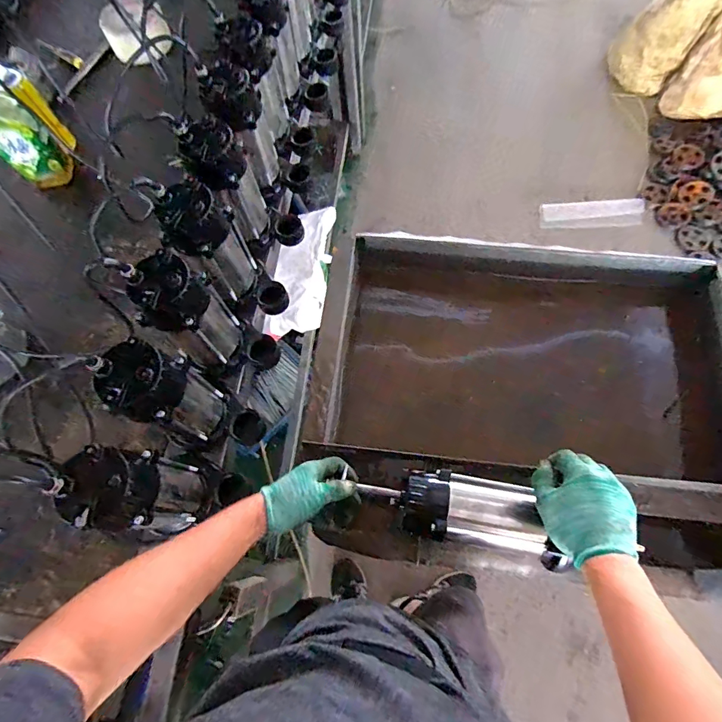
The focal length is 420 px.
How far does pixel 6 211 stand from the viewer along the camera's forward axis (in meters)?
0.829

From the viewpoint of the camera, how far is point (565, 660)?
4.203ft

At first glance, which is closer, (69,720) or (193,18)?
(69,720)

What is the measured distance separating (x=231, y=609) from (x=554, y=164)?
2.074m

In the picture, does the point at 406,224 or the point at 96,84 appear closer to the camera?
the point at 96,84

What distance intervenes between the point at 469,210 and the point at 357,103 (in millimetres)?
640

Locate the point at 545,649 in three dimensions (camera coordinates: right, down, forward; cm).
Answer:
(57.6, 89.9, 132.3)

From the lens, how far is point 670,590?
2.002ft

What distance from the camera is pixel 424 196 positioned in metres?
1.877

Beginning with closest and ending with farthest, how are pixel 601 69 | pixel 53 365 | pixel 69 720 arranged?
1. pixel 69 720
2. pixel 53 365
3. pixel 601 69

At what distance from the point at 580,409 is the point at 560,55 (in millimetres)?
2085

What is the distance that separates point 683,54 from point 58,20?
2.209m

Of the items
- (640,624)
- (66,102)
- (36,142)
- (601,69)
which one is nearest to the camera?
(640,624)

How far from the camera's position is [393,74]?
2.280m

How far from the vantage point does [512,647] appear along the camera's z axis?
4.470 ft

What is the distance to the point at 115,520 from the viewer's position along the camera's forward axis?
0.475 m

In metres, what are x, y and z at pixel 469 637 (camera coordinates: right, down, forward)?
(0.158, 0.403, 0.617)

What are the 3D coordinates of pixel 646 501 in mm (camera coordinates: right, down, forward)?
(440, 218, 655)

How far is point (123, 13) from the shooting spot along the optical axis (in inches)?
36.41

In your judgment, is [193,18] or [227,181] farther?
[193,18]

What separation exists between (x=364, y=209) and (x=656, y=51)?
52.70 inches

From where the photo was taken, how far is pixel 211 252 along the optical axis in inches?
25.40

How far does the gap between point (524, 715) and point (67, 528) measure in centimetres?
140.9
